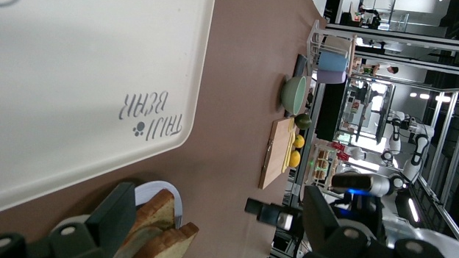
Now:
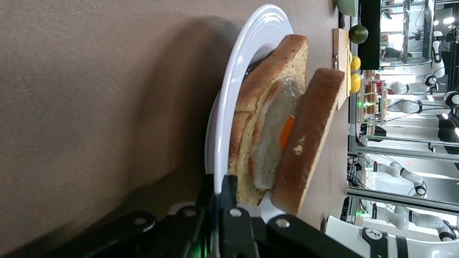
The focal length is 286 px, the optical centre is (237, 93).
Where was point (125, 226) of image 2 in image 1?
on the gripper
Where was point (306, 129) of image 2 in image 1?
out of view
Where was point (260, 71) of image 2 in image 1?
hidden
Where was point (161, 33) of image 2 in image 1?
[59, 213]
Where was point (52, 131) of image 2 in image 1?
out of view
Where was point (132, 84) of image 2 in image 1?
hidden
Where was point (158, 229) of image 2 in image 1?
on the gripper
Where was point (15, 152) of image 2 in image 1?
out of view
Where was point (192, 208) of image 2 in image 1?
on the gripper
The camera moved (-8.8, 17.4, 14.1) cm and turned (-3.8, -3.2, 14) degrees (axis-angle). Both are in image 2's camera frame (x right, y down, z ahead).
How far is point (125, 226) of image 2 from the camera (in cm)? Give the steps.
Same point in image 1: it moves with the camera, so can't triangulate
Depth by eye: about 10.7 cm
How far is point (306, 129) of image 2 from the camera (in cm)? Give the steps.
Same point in image 1: out of view, so can't triangulate
Depth by eye: about 17.1 cm
